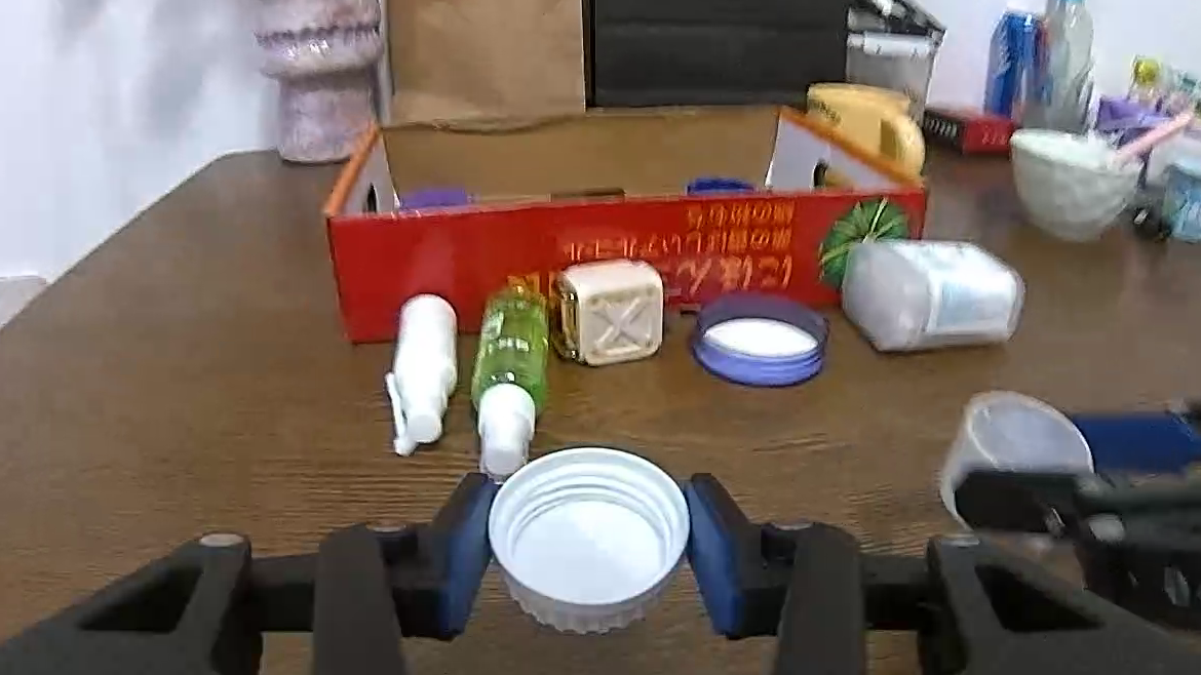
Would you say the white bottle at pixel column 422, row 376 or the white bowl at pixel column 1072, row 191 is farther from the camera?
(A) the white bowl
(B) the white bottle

(A) the white bowl

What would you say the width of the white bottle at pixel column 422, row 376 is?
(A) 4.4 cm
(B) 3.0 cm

(B) 3.0 cm

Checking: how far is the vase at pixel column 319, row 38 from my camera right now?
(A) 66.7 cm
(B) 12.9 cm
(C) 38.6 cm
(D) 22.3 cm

(A) 66.7 cm

